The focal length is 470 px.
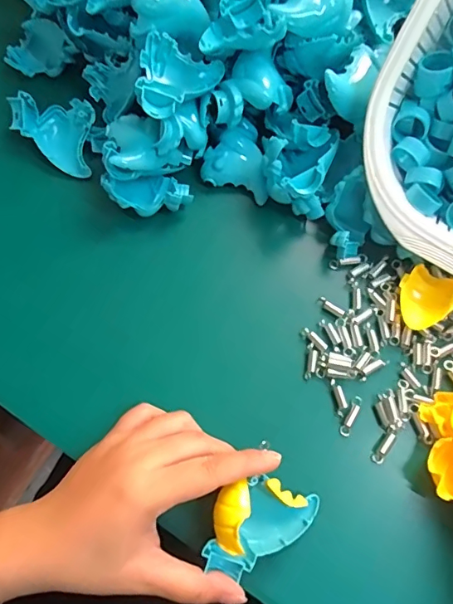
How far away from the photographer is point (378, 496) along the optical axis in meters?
0.32

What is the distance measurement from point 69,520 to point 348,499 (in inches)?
7.28

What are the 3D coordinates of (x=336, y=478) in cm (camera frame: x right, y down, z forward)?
(7.7, 12.4, 33.0)

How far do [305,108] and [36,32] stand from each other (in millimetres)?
241

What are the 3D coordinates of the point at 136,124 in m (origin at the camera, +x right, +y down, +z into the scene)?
(-0.067, -0.133, 0.352)

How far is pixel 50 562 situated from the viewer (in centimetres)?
25.8

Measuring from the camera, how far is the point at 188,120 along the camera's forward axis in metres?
0.35

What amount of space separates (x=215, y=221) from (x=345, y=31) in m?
0.17

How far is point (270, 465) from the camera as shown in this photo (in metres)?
0.28

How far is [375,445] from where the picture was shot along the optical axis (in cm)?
32.7

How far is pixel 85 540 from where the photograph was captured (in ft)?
0.85

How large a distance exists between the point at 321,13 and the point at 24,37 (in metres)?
0.25

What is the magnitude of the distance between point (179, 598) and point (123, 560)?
0.134 ft

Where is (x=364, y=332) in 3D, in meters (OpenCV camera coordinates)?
(0.102, 0.022, 0.348)

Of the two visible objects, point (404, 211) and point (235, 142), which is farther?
point (235, 142)

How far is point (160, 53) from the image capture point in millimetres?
338

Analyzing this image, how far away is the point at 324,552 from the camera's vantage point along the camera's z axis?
0.32m

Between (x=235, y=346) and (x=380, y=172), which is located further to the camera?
(x=235, y=346)

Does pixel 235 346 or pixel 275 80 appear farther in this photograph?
pixel 235 346

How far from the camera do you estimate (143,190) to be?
1.224 ft

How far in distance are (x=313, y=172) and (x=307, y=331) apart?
0.11 m
